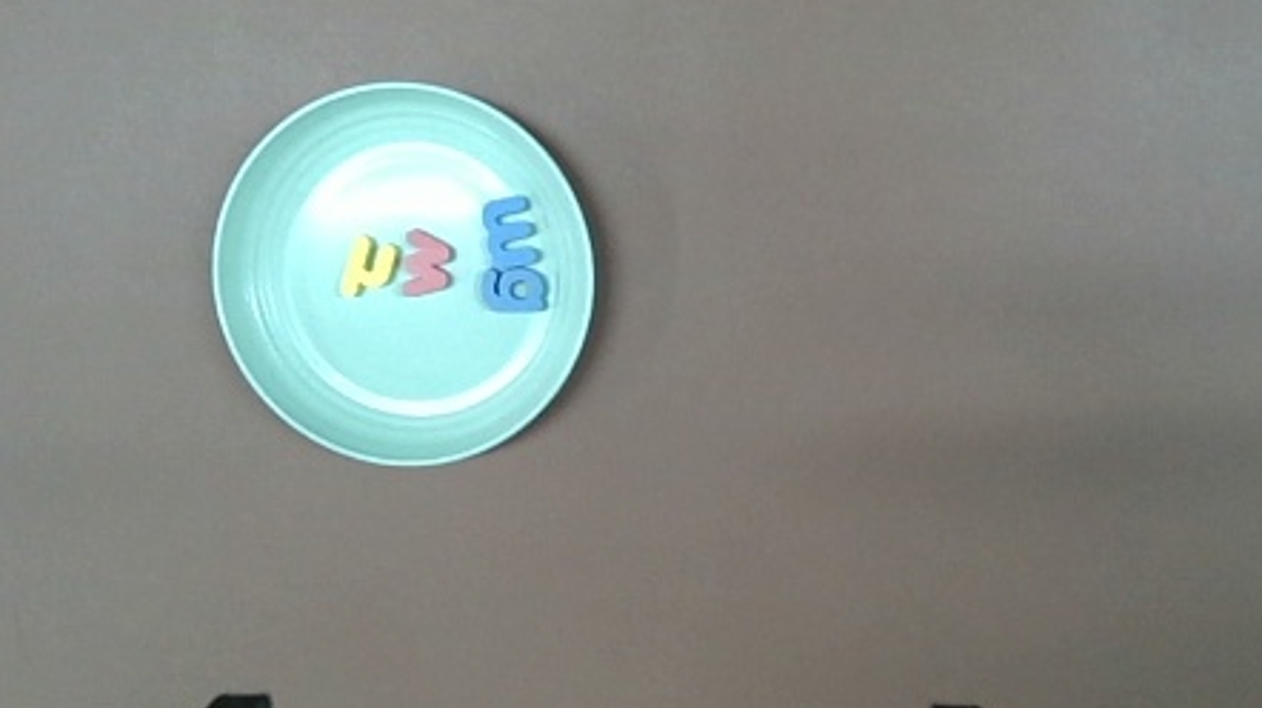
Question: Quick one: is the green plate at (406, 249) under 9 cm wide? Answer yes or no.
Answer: No

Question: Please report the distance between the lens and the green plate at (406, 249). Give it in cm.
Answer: 59.2

